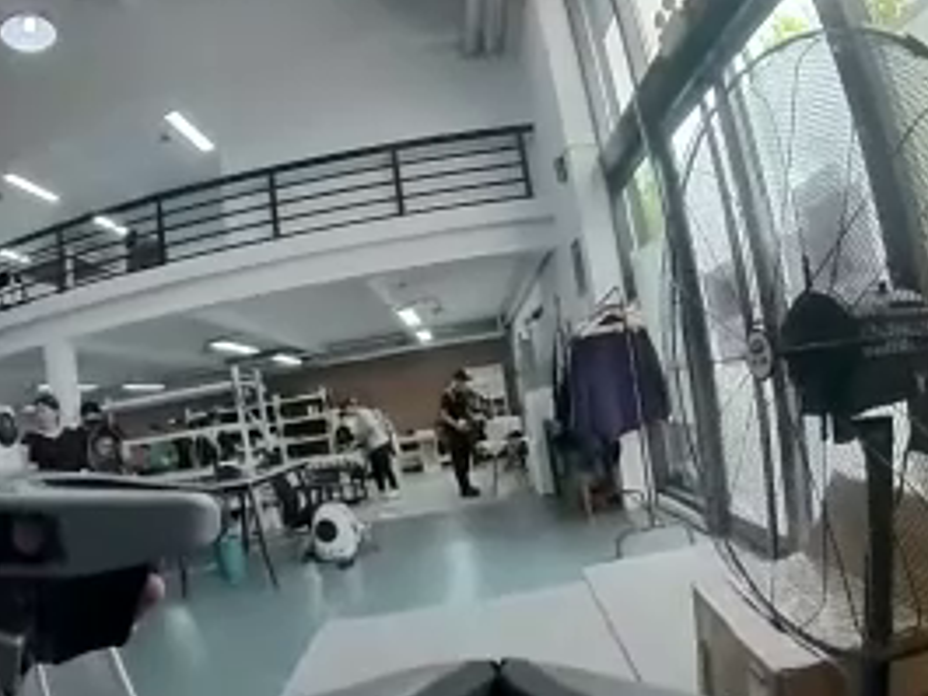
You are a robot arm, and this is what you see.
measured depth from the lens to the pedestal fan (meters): 0.58
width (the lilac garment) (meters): 0.62
